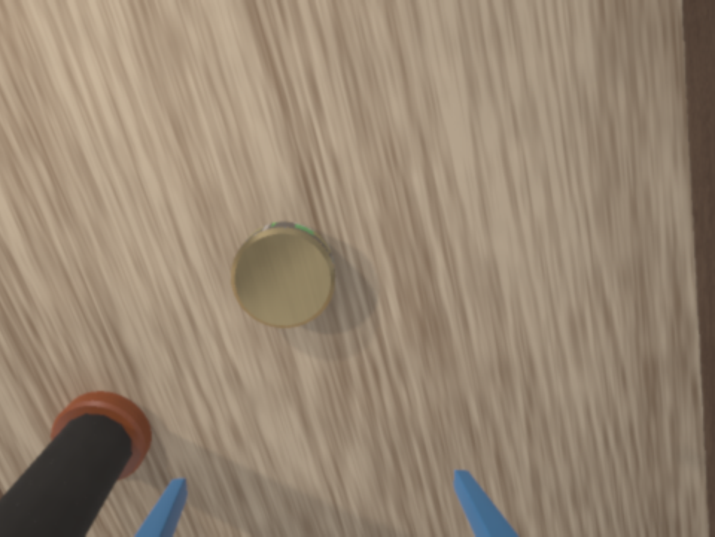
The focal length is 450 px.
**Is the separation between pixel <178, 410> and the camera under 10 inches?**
No.

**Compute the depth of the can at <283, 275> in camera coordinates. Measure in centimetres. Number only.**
35.3

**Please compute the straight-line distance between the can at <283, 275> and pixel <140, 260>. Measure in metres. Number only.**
0.133

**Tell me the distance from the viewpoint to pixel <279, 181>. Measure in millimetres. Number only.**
367

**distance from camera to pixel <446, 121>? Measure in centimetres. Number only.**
36.7

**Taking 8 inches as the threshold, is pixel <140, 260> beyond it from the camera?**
Yes.

